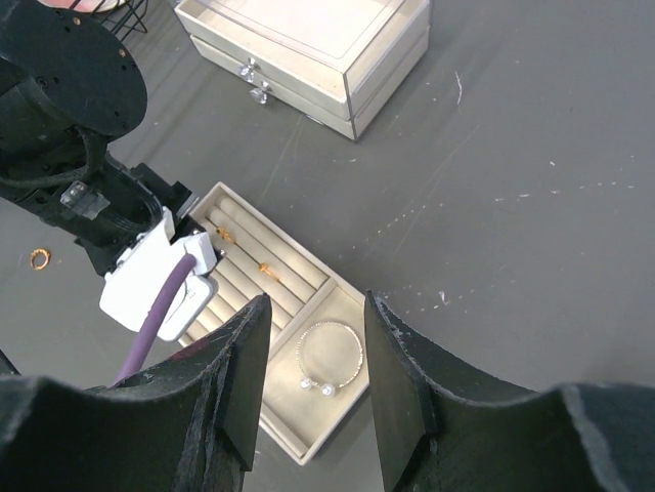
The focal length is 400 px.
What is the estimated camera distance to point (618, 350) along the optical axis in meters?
0.316

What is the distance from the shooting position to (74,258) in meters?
0.426

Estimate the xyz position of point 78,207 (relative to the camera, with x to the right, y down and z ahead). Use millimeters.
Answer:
(-146, -25, 233)

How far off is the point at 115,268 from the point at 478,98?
36.4 centimetres

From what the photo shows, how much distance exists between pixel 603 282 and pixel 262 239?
299 millimetres

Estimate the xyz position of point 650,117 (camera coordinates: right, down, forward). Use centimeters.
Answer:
(30.0, -12.3, 36.8)

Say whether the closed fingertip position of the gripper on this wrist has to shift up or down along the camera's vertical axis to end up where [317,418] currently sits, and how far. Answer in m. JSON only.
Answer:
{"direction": "down", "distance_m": 0.121}

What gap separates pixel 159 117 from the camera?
0.464m

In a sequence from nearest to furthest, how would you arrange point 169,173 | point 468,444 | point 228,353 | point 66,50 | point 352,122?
point 468,444 → point 228,353 → point 66,50 → point 352,122 → point 169,173

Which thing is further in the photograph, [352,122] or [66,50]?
[352,122]

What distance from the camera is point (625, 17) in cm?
40.4

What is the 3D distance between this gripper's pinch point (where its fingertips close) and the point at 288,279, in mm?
219

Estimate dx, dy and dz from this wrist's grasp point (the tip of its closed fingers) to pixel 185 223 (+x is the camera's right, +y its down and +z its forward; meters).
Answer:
(-0.090, -0.037, 0.117)

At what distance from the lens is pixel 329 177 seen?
404 millimetres

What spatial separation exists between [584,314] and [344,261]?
0.207 m

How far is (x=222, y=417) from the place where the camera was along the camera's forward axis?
0.248ft

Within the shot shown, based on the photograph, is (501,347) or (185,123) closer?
(501,347)

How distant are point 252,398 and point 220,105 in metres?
0.415

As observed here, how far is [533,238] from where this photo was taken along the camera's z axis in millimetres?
353

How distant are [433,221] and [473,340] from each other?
0.366ft

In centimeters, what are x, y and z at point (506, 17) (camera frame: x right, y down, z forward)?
(19.3, -24.9, 42.7)

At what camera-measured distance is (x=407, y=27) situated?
361 mm

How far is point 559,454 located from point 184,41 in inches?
22.45

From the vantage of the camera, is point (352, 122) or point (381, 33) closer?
point (381, 33)

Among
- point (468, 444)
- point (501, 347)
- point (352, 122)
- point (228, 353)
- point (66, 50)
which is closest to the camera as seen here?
point (468, 444)

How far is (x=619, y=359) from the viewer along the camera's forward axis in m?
0.314

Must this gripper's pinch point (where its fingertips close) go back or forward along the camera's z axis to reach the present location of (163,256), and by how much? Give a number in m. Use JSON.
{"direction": "forward", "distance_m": 0.068}
